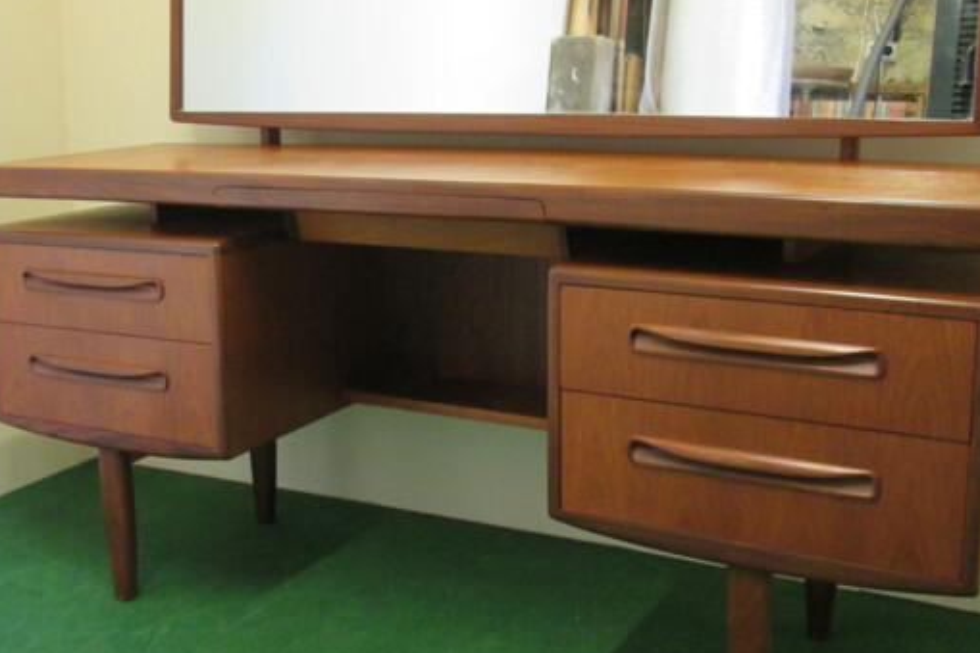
- What size is the drawer front at 774,359 along its longest edge in meters?
= 0.46
- Who is nearer to the camera, the narrow drawer unit at 796,411 or the mirror frame at 634,122?
= narrow drawer unit
- What's the z-distance of the wooden tabletop at 559,189 from the camera in meters?
= 2.05
- Tell me the distance between the narrow drawer unit at 796,411 and the drawer front at 774,359. Answer in meters.
= 0.06
